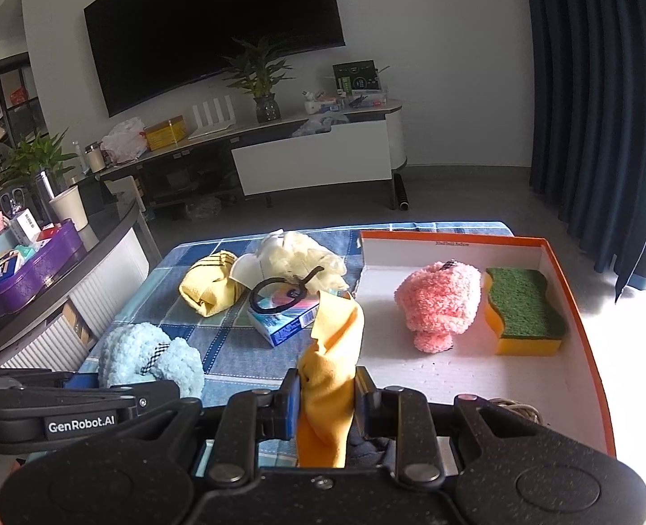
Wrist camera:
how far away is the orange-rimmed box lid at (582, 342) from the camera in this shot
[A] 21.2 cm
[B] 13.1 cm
A
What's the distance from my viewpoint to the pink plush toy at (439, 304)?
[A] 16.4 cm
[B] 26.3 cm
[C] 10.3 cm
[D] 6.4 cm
B
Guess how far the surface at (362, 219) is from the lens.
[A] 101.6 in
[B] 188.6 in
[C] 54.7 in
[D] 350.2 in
C
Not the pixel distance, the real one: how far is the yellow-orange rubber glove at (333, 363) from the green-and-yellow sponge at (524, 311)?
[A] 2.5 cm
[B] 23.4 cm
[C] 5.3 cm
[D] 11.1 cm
B
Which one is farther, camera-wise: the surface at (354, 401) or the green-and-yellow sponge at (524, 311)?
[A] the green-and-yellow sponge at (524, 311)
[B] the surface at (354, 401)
A
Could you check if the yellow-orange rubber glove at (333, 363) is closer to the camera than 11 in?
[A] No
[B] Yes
B
